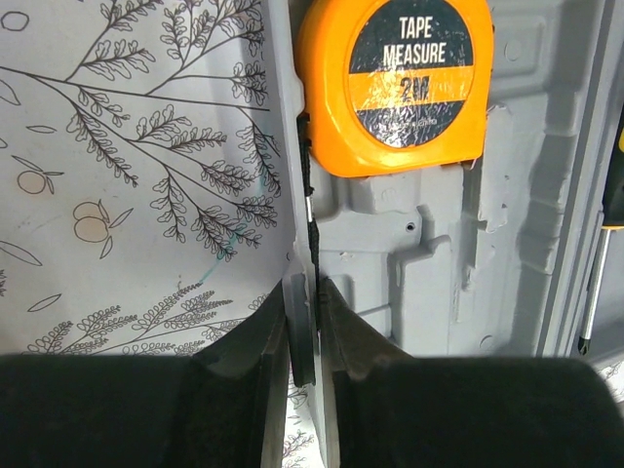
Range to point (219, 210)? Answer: approximately 0.130 meters
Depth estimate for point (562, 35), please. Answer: approximately 0.139 meters
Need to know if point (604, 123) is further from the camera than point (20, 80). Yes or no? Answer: yes
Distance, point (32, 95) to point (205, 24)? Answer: approximately 0.051 meters
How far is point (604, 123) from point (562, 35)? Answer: approximately 0.038 meters
